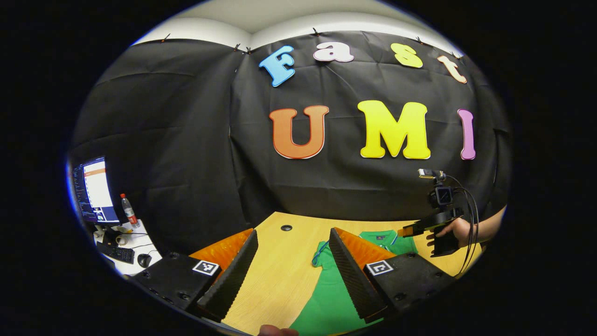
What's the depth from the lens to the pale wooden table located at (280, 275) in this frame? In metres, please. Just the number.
0.330
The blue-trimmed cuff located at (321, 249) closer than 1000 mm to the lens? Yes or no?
yes
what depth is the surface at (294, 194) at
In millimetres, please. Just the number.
750
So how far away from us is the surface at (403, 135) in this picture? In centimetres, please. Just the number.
53.2
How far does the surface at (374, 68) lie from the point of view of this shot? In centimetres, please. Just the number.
53.7
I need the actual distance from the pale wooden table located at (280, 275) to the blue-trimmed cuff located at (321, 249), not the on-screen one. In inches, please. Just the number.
7.0
